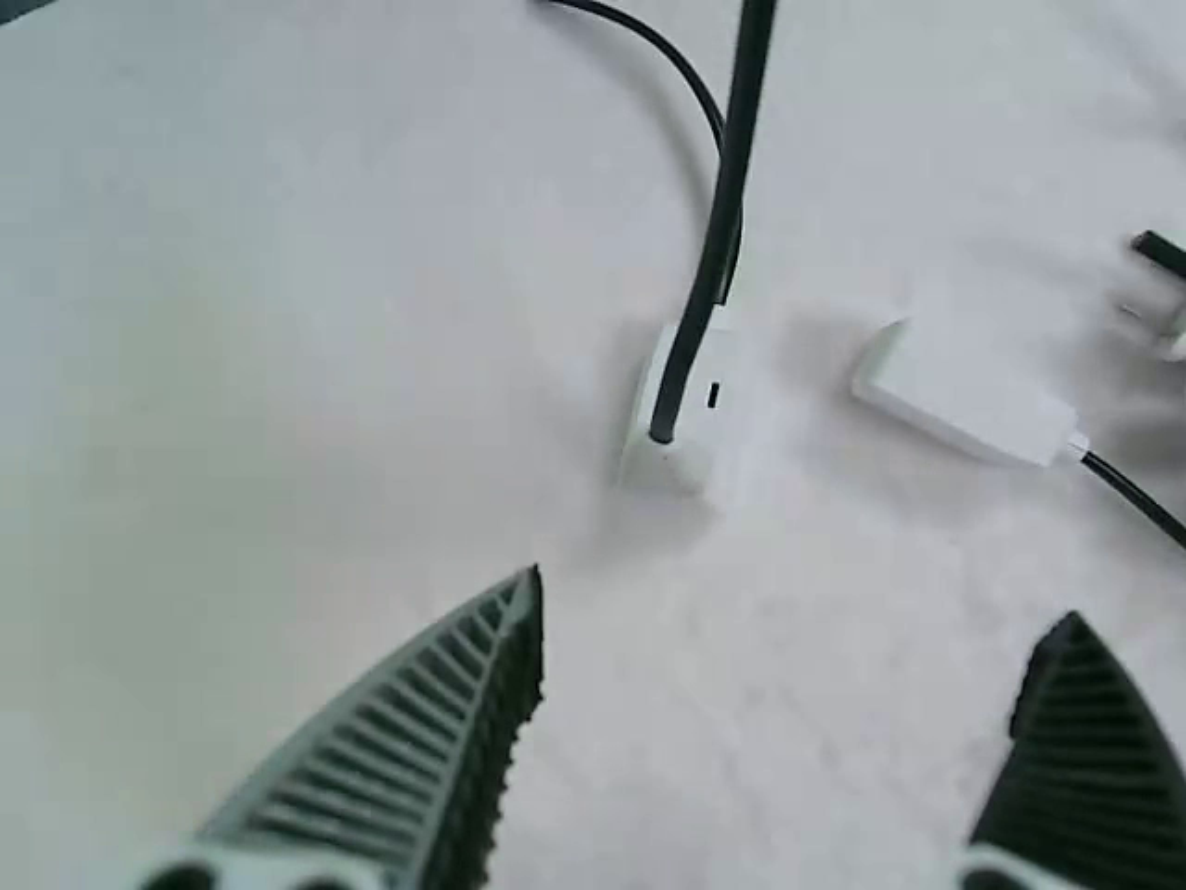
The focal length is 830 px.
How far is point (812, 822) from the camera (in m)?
0.231
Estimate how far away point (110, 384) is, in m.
0.275
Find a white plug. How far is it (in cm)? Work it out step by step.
Position in the image: (933, 381)
Endpoints: (870, 347), (1081, 455)
Span in pixels = sqrt((1081 - 870)^2 + (455 - 347)^2) = 237 px
Real span ≈ 6.1 cm
Depth = focal length * real span / span in pixels = 830 * 6.1 / 237 = 21.4 cm
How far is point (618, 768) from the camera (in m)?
0.241
